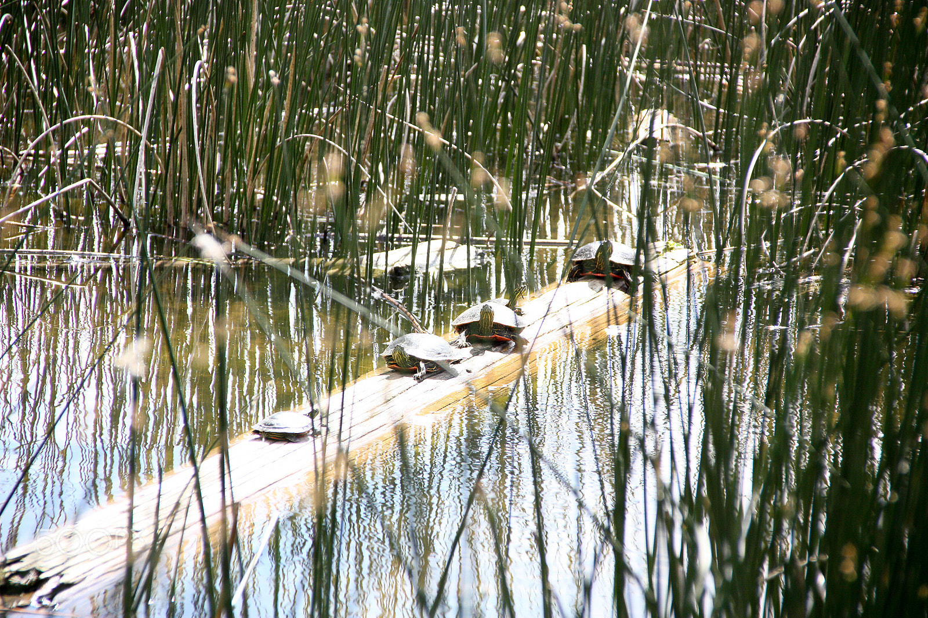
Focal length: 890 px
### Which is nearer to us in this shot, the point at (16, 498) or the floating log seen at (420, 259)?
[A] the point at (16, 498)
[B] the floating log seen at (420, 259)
[A]

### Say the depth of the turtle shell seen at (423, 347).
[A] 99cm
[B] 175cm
[B]

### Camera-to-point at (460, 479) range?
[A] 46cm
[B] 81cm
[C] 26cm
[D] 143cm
[D]

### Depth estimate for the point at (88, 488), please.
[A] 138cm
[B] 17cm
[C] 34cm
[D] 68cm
[A]

